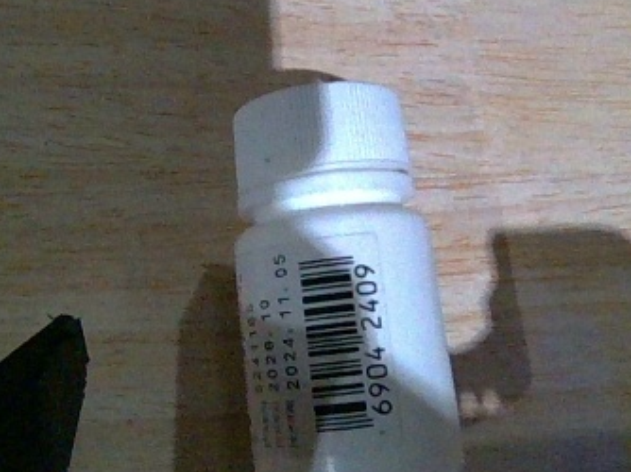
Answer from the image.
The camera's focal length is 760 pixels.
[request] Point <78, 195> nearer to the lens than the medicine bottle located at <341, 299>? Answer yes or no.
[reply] No.
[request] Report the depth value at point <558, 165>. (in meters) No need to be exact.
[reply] 0.14 meters, roughly.
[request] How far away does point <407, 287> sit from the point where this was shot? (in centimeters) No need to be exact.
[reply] Around 10 centimeters.
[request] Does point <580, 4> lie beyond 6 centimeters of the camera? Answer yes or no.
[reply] Yes.
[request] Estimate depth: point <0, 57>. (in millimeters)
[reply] Roughly 127 millimeters.
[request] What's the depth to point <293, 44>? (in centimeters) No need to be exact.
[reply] The depth is 13 centimeters.
